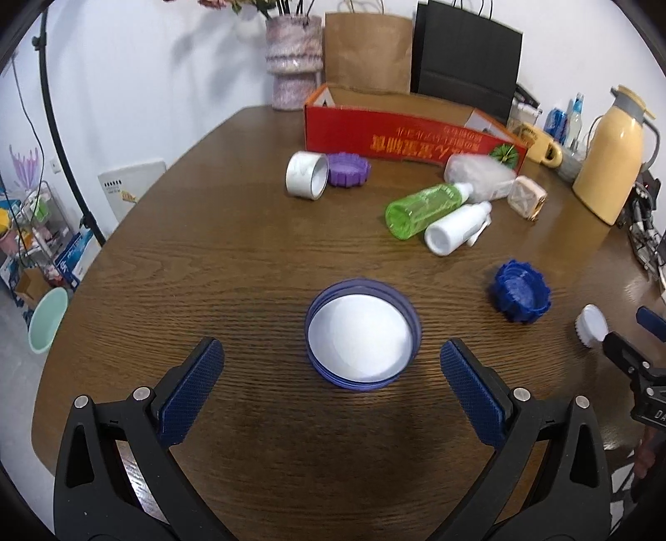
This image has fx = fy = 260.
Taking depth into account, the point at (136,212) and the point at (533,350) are 41.3 centimetres apart.
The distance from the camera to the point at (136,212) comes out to 23.7 centimetres.
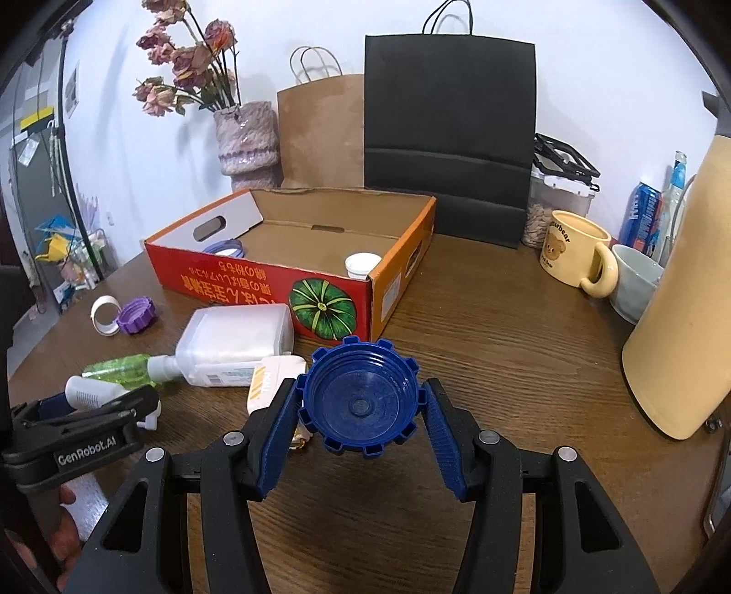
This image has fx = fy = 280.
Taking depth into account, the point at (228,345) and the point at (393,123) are 36.4 centimetres apart.
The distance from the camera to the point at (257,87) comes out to 44.7 centimetres.
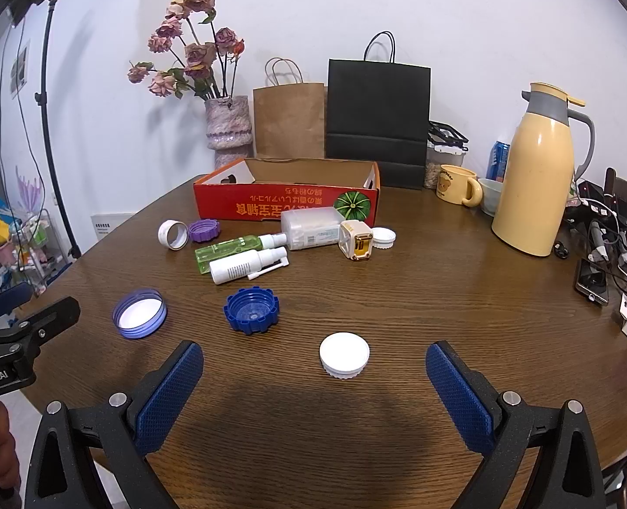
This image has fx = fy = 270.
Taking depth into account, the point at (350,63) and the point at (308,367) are 63.6 centimetres apart.
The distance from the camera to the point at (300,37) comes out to 56.5 centimetres.
